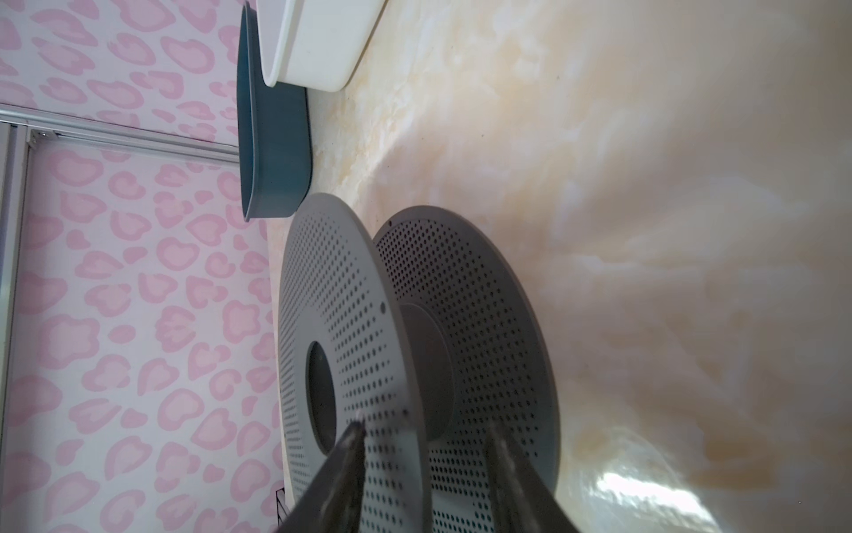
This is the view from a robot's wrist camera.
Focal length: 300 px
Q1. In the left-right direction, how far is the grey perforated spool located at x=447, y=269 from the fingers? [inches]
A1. Right: 0.6 in

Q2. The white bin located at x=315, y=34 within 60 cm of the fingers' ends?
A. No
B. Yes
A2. B

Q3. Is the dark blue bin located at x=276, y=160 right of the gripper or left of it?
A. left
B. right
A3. A

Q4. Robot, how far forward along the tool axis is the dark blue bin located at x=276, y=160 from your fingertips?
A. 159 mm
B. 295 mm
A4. B

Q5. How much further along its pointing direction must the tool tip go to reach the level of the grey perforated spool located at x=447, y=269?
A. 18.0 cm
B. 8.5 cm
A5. B

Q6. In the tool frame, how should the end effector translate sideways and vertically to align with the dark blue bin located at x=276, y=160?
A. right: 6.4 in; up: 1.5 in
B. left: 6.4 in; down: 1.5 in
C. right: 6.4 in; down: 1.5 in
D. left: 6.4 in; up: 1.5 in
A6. D

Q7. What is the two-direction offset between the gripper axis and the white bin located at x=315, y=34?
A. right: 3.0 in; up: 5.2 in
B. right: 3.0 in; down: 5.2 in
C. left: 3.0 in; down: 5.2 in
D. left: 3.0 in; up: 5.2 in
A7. D

